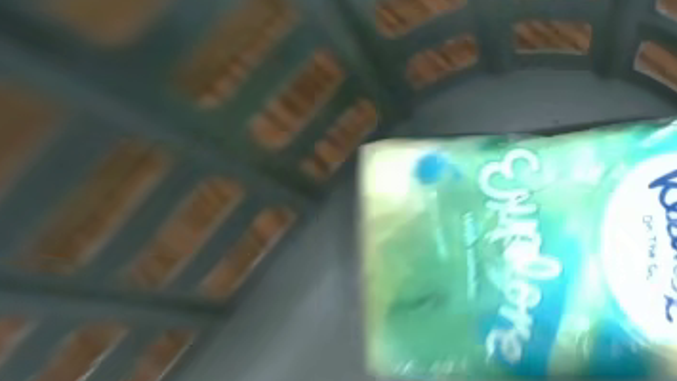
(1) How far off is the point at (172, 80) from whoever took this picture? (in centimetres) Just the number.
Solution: 10.0
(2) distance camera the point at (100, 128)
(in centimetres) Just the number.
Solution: 9.7
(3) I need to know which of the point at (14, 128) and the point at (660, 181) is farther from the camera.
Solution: point at (660, 181)
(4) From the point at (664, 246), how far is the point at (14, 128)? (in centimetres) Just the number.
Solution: 10.9
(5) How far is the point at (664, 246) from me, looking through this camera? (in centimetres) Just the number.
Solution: 11.2
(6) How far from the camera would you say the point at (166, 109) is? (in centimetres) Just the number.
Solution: 10.3
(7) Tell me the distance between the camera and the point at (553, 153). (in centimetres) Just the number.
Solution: 12.2
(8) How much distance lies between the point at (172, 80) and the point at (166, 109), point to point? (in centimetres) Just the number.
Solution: 0.5
